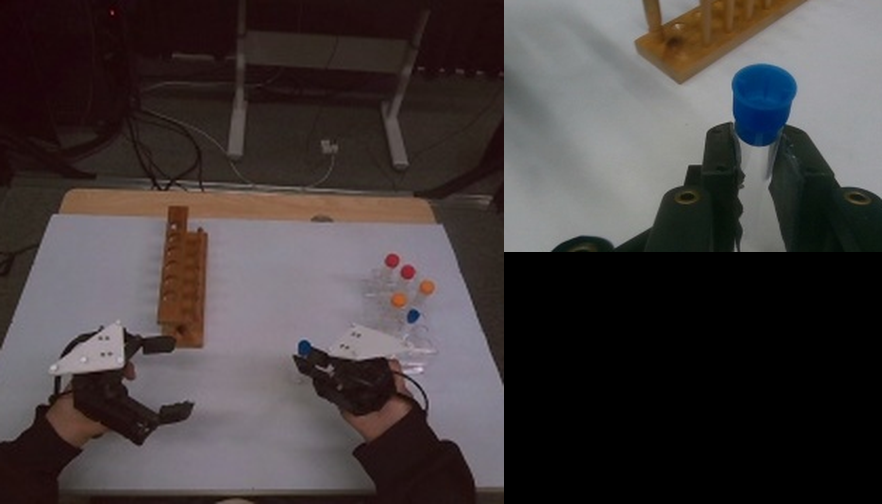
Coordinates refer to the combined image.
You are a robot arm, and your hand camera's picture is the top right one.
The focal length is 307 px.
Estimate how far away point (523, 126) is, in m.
0.254
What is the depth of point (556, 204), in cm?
21.2
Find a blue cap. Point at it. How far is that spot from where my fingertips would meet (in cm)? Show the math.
Where the fingertips would meet: at (748, 151), depth ≈ 11.2 cm
Blue cap: at (764, 101), depth ≈ 6.7 cm
Ahead = object depth − fingertip depth = 6.7 − 11.2 = -4.5 cm
Right of the fingertips ≈ 0.0 cm
Down from the fingertips ≈ -1.3 cm
Straight-line distance = √(ahead² + right² + down²) = √((-4.5)² + 0.0² + (-1.3)²) = 4.7 cm
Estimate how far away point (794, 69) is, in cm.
29.7
